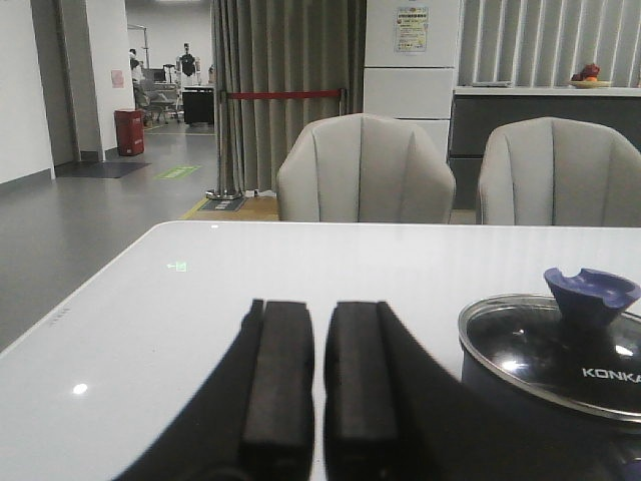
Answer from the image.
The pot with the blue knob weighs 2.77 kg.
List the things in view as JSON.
["white table", "two beige chairs", "black pot with a dark lid and blue knob", "black gripper fingers", "grey curtain", "red barrier strap", "white cabinet", "counter", "bowl of fruit", "red bin"]

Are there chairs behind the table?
Yes, two of them.

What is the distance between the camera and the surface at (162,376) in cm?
46.2 centimetres

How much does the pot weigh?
2.77 kg

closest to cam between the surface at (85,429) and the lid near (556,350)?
The lid near (556,350)

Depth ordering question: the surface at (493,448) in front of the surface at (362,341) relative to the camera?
Yep

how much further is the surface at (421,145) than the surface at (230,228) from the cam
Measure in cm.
46.2 centimetres

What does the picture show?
A black gripper is over a white table with a dark-lidded pot on the right, with two beige chairs, a curtain and cabinets behind.

